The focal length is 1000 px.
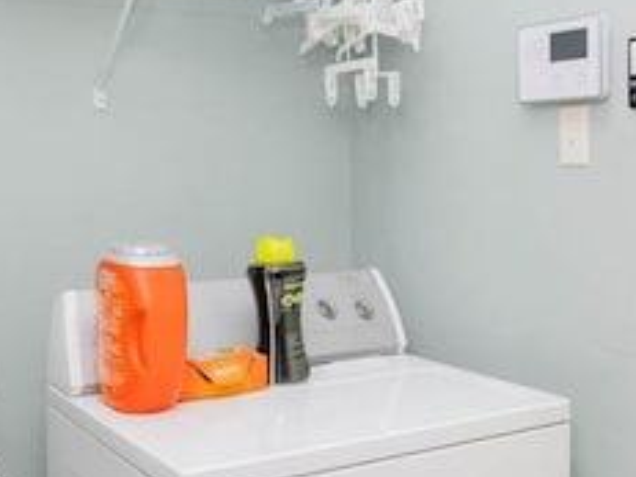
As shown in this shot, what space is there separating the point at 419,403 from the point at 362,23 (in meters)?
0.87

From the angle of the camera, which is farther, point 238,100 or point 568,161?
point 238,100

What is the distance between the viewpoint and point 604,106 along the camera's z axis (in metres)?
1.86

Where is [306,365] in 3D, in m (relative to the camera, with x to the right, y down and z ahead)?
(-0.02, 0.25, 2.01)

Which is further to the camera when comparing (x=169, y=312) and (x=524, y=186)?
(x=524, y=186)

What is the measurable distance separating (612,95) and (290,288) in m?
0.73

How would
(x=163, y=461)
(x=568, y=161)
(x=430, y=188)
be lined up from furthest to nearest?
1. (x=430, y=188)
2. (x=568, y=161)
3. (x=163, y=461)

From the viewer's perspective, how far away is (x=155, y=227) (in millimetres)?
2336

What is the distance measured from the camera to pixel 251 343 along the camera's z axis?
205 cm

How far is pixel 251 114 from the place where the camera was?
245 cm

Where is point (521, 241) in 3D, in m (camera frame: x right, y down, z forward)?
(0.43, 0.00, 2.07)

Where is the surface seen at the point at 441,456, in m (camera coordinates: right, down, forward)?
(0.21, 0.36, 1.66)

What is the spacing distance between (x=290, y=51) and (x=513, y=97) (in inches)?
26.3

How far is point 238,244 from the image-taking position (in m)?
2.45

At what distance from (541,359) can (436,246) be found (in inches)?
15.8

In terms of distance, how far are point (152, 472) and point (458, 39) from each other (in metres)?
1.18

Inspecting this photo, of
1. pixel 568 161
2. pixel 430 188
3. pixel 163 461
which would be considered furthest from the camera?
pixel 430 188

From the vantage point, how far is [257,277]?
2020mm

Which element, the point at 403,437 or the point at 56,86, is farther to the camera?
the point at 56,86

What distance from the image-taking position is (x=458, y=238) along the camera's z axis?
2242 millimetres

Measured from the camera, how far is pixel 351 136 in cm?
260

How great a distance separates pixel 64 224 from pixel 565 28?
115cm

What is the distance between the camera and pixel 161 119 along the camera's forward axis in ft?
7.63
